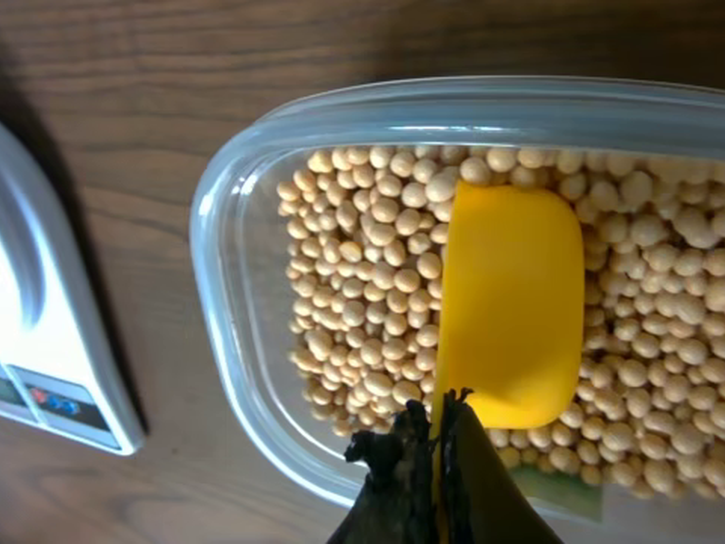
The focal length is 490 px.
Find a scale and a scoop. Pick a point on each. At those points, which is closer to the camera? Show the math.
Scale: pixel (26, 354), depth ≈ 27.8 cm
Scoop: pixel (512, 287), depth ≈ 10.8 cm
Compare the depths: 10.8 < 27.8
Closer: scoop
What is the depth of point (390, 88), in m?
0.103
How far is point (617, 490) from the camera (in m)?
0.135
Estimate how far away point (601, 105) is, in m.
0.088
